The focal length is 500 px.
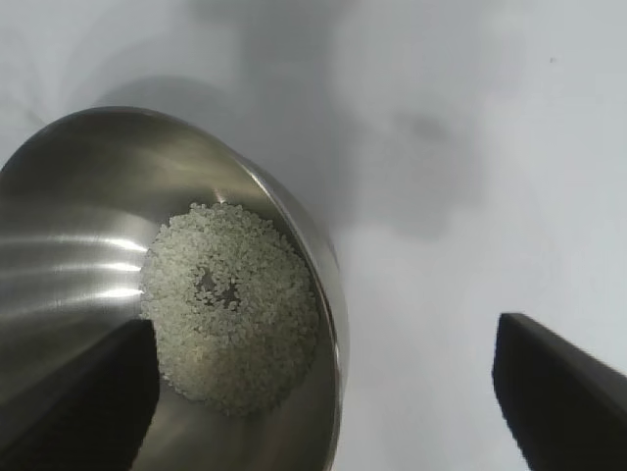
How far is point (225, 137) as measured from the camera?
282 millimetres

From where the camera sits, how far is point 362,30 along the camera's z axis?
256 mm

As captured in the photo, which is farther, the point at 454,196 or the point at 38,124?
the point at 38,124

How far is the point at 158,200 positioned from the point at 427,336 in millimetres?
155

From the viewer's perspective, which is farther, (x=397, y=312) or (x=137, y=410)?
(x=397, y=312)

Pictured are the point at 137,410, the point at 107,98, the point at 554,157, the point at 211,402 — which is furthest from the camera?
the point at 107,98

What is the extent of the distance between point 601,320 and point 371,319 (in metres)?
0.103

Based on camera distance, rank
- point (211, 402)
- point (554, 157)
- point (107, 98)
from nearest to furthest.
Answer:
point (554, 157), point (211, 402), point (107, 98)

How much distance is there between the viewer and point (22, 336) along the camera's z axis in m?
0.238

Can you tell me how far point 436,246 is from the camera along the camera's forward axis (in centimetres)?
24.7

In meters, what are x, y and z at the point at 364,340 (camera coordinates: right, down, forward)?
(0.025, 0.060, 0.259)

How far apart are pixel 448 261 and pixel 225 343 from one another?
4.81 inches

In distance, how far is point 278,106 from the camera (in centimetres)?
27.1

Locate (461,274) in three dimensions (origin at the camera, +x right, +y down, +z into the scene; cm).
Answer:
(7.0, 2.4, 24.3)

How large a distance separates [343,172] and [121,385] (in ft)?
0.583

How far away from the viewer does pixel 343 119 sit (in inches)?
10.25

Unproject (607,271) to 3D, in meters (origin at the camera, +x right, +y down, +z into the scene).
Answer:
(0.128, 0.021, 0.224)

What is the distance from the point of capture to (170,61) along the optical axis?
0.292 m

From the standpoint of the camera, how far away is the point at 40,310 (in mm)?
245

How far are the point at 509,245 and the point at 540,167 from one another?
3.8cm

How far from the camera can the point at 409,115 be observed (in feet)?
0.819

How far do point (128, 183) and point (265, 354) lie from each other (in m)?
0.110

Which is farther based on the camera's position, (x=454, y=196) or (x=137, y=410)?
(x=454, y=196)
